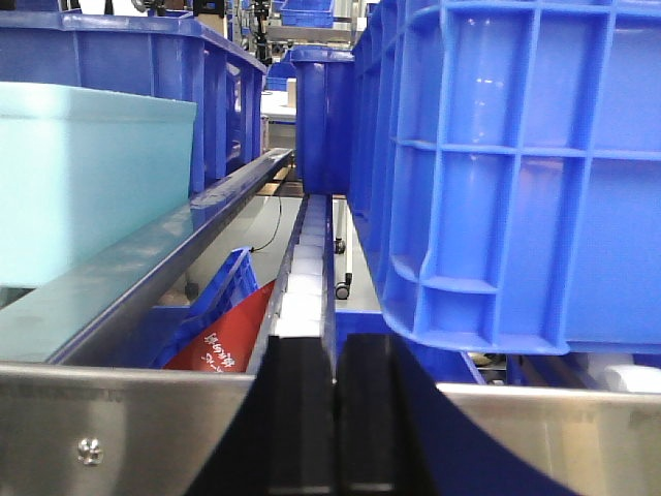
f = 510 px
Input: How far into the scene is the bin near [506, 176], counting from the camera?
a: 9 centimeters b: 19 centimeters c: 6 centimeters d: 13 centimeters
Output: b
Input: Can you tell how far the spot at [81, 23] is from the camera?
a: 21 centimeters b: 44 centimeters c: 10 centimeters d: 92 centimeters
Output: b
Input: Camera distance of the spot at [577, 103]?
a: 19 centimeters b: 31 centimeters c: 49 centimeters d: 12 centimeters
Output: a
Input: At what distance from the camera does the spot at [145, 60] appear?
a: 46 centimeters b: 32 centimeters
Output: a
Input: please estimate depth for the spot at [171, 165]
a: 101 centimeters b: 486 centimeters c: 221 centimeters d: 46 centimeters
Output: d
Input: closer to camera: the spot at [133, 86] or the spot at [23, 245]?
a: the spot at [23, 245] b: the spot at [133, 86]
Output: a
